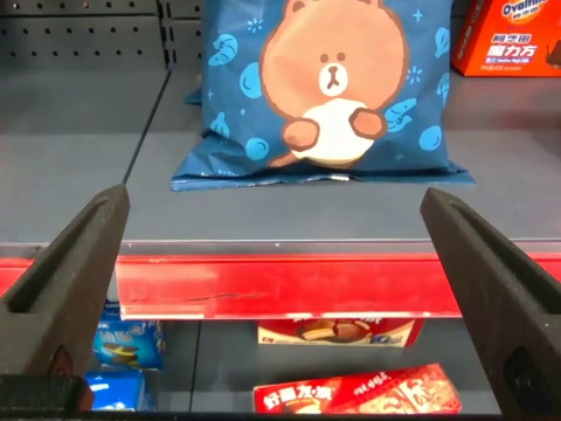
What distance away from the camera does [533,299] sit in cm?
8.5

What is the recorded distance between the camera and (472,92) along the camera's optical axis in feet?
1.337

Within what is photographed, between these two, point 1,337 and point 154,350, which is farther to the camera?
point 154,350

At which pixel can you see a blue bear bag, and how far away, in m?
(329, 92), 0.265 m

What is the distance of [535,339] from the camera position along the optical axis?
0.077 meters

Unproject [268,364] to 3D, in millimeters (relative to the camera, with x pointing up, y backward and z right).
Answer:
(-238, -591, -20)

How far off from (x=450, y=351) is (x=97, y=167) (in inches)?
23.09

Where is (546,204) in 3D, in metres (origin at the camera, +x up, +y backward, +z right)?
(0.004, -0.268, 0.177)

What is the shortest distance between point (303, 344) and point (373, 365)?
0.361 ft

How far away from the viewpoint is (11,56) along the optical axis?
16.80 inches

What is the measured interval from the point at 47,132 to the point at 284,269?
25.5 centimetres

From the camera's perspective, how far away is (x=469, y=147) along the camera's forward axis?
0.323 meters

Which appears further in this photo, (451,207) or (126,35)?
(126,35)

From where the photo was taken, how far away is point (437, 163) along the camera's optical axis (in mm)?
277

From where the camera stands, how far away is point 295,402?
1.547 ft

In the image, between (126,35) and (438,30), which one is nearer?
(438,30)

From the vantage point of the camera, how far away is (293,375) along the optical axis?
1.898ft

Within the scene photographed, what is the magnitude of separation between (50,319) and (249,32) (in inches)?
8.83
